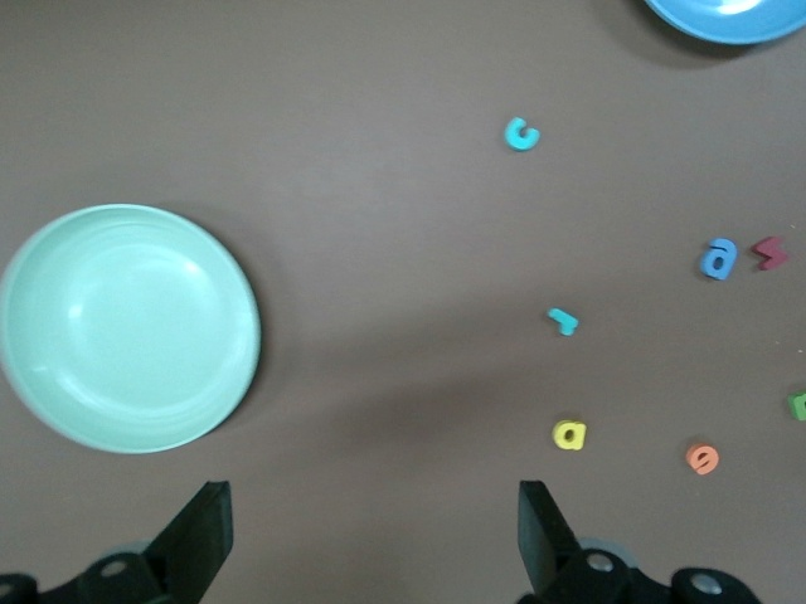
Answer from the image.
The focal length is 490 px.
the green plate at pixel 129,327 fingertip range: 32 centimetres.
